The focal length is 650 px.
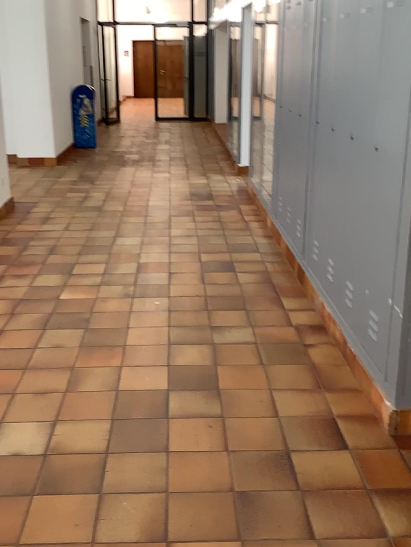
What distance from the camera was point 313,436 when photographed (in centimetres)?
280

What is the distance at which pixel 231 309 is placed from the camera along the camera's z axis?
4146 millimetres

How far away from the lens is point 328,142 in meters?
3.76

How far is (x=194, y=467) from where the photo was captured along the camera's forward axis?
2.60 meters

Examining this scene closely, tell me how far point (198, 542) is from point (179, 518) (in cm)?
13

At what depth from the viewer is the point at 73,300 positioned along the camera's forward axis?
14.0 feet

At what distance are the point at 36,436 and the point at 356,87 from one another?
7.28 ft

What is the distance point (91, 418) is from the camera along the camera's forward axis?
292 cm

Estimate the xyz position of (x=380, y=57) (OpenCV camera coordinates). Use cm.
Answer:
(77, -95, 281)

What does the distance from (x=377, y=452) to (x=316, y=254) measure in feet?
5.52

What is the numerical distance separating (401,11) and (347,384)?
1742 mm

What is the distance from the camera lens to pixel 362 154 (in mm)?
3120

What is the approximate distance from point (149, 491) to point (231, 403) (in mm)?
719

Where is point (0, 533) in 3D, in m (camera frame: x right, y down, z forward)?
(-0.70, 0.88, 2.23)

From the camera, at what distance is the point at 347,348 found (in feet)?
11.5

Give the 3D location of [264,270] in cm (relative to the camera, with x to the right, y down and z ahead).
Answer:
(44, -3, 487)

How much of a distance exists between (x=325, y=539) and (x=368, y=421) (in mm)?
801

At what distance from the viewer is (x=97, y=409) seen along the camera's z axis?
9.81ft
